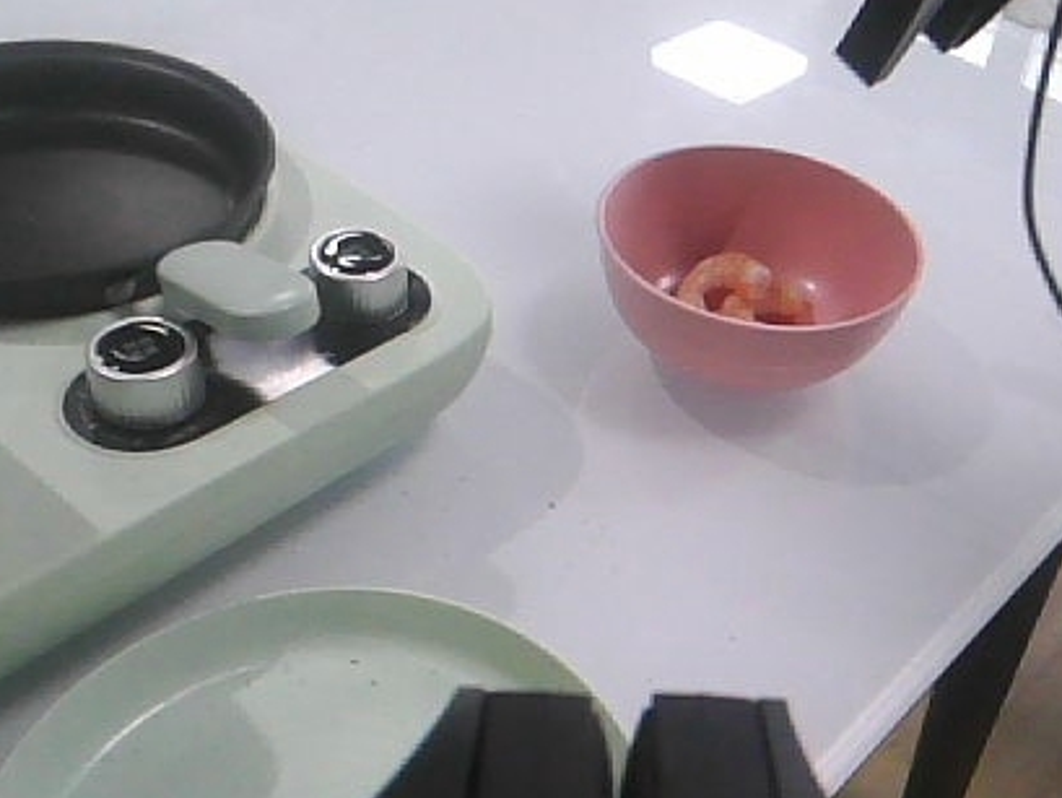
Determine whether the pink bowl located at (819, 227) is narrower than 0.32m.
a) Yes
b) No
a
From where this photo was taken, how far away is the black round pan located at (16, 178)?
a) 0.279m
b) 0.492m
b
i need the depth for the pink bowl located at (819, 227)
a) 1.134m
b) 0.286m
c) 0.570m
c
